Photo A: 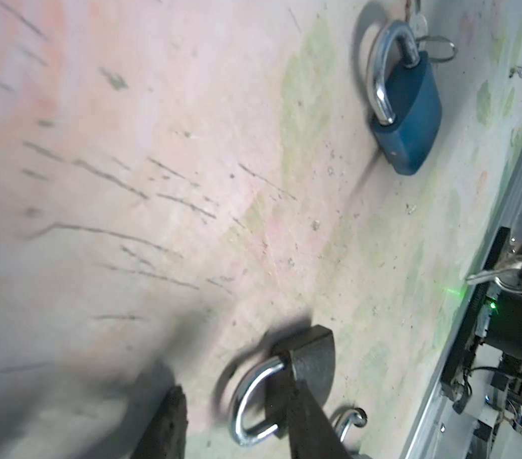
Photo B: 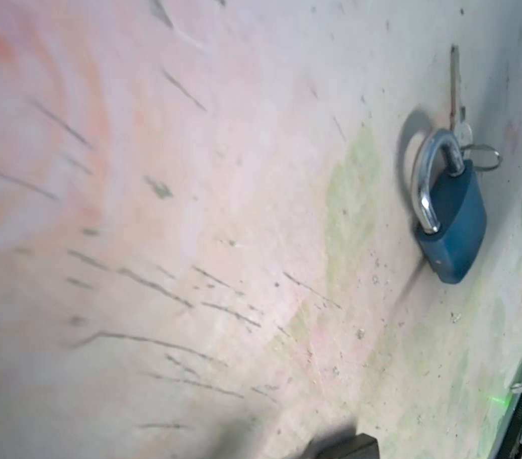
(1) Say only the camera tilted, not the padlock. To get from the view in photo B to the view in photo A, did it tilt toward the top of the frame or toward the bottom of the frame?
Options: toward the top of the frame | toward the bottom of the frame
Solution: toward the bottom of the frame
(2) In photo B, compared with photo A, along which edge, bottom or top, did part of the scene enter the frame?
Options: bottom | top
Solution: top
